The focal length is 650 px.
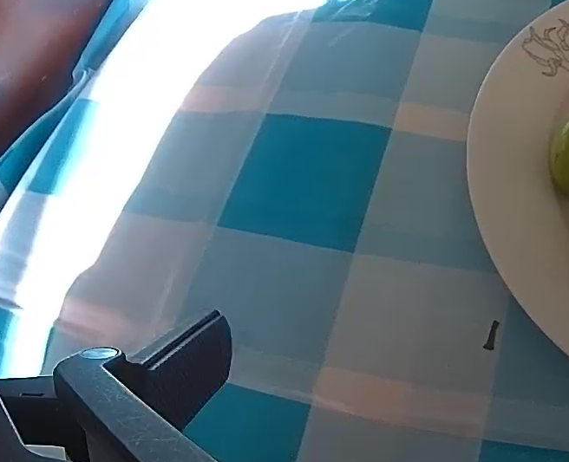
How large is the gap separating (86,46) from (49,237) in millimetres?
120

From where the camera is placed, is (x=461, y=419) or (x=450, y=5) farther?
(x=450, y=5)

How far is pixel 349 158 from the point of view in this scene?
252 millimetres

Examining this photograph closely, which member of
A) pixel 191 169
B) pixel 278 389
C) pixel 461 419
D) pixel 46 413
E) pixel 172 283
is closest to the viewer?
pixel 46 413

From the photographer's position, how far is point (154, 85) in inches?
12.04

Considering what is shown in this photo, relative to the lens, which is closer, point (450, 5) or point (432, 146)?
point (432, 146)

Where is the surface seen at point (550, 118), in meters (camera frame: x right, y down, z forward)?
(0.100, -0.042, 0.226)

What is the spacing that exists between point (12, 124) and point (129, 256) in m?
0.109

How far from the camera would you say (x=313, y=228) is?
0.240m

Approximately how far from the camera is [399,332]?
213mm

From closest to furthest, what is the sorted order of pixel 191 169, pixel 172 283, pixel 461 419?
pixel 461 419 < pixel 172 283 < pixel 191 169

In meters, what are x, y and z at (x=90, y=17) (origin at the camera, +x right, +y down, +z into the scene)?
(-0.113, -0.115, 0.340)

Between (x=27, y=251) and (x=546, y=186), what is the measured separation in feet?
0.715

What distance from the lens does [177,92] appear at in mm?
298

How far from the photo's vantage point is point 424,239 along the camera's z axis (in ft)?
0.742

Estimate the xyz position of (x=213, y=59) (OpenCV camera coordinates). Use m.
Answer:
(-0.036, -0.081, 0.302)

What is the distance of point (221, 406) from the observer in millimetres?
217

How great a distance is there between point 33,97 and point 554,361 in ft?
0.892

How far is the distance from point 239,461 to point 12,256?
14.3 cm

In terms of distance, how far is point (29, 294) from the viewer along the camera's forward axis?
0.264m

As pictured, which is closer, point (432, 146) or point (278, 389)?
point (278, 389)

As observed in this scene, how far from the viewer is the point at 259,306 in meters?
0.231

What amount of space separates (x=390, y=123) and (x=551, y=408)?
0.422 ft
